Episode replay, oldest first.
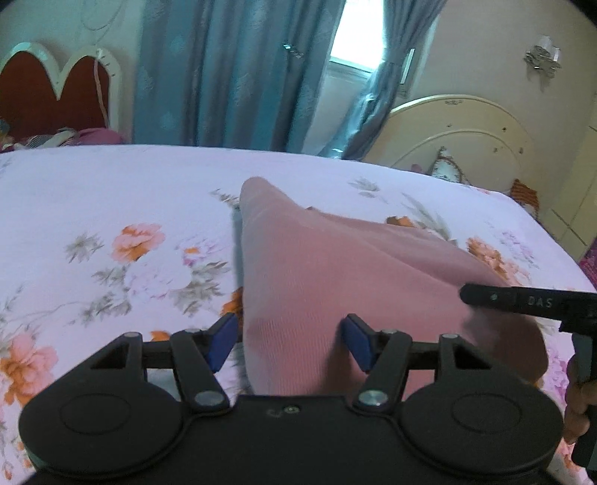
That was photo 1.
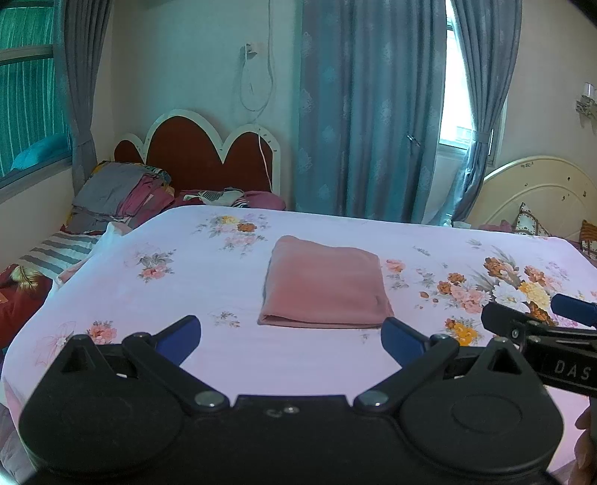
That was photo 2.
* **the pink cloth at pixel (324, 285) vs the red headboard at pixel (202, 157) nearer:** the pink cloth
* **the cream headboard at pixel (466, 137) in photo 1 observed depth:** 125.6 cm
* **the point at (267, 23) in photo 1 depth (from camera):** 84.5 cm
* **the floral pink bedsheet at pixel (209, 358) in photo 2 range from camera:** 38.2 cm
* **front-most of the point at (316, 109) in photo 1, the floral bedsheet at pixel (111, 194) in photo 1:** the floral bedsheet at pixel (111, 194) in photo 1
